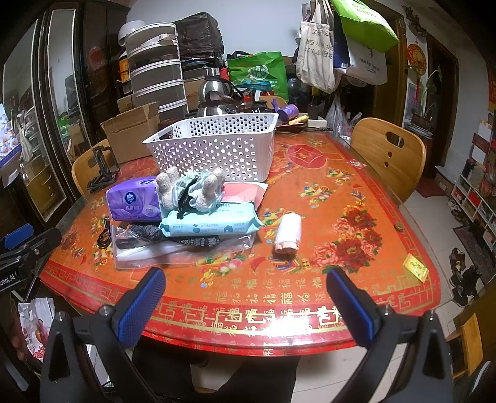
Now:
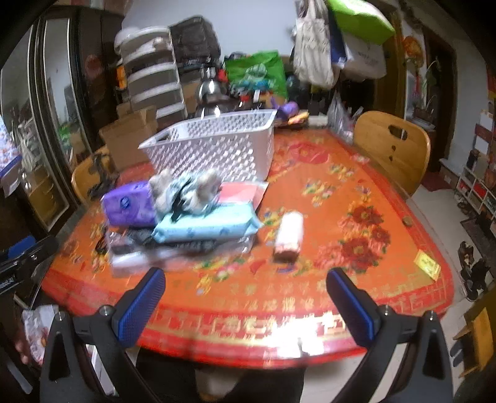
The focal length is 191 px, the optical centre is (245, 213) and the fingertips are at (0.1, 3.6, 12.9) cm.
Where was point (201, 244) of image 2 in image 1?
[204, 240]
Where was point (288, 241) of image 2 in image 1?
[287, 240]
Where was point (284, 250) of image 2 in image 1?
[283, 249]
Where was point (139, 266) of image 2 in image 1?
[143, 259]
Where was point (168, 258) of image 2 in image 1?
[172, 253]
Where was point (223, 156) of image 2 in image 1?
[226, 156]
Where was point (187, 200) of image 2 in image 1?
[193, 198]
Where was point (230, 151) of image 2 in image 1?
[233, 151]
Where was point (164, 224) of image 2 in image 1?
[169, 220]
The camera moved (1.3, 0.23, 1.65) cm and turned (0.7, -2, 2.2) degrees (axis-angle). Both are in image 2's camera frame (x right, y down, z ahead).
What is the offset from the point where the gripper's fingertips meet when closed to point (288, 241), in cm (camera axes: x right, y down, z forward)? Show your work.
Same point in image 1: (287, 240)
Lens distortion: small
With the camera's turn undone = (287, 240) rotated by (-0.7, 2, -2.2) degrees = (295, 241)
Disparity in x = 295 - 288 = 7 px, too small to triangulate
Estimated depth ≈ 23.0 cm
Right of the camera ≈ 5.4 cm
Down from the camera ≈ 3.5 cm
Offset = (right, down, depth) - fingertips = (5.4, 3.5, 23.0) - (0.1, 3.6, 12.9) = (5.3, -0.1, 10.1) cm
Between the fingers? no
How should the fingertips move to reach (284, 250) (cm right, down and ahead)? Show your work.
Same point in image 1: (283, 249)
Lens distortion: small
With the camera's turn undone = (283, 249) rotated by (-0.7, 2, -2.2) degrees = (291, 250)
Disparity in x = 291 - 284 = 7 px, too small to triangulate
Estimated depth ≈ 22.7 cm
Right of the camera ≈ 4.7 cm
Down from the camera ≈ 4.6 cm
Offset = (right, down, depth) - fingertips = (4.7, 4.6, 22.7) - (0.1, 3.6, 12.9) = (4.6, 1.0, 9.8) cm
Between the fingers? no
